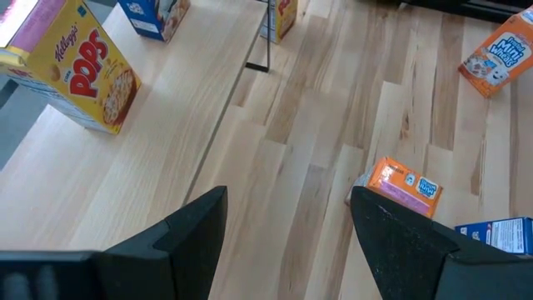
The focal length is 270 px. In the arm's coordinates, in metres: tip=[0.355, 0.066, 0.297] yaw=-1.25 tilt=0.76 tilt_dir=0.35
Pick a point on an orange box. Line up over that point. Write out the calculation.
Orange box: at (395, 182)
Where the gripper would land: (282, 249)
Gap right in the image ≈ 0.126 m
Gap up in the image ≈ 0.061 m
Image right, in the arm's axes = (cos(yaw), sin(yaw)) = (cos(-1.25), sin(-1.25)) = (0.315, -0.949)
Image up, in the arm's axes = (-sin(yaw), cos(yaw)) = (0.949, 0.315)
Move = gap right × image right + gap up × image up = 0.126 × (0.315, -0.949) + 0.061 × (0.949, 0.315) = (0.098, -0.100) m
Goal = tip + move = (0.355, 0.066) + (0.098, -0.100) = (0.453, -0.034) m
Distance to move = √(0.098² + (-0.100)²) = 0.140 m
Lined up before the move (within 0.02 m)? 0.140 ≥ 0.02, so no
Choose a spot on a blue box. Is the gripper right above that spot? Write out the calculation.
Blue box: at (505, 233)
Where the gripper would land: (282, 249)
Gap right in the image ≈ 0.252 m
Gap up in the image ≈ 0.008 m
Image right, in the arm's axes = (cos(yaw), sin(yaw)) = (cos(-1.25), sin(-1.25)) = (0.315, -0.949)
Image up, in the arm's axes = (-sin(yaw), cos(yaw)) = (0.949, 0.315)
Move = gap right × image right + gap up × image up = 0.252 × (0.315, -0.949) + 0.008 × (0.949, 0.315) = (0.087, -0.237) m
Goal = tip + move = (0.355, 0.066) + (0.087, -0.237) = (0.442, -0.171) m
Distance to move = √(0.087² + (-0.237)²) = 0.252 m
Lined up (within 0.02 m)? 0.252 ≥ 0.02, so no
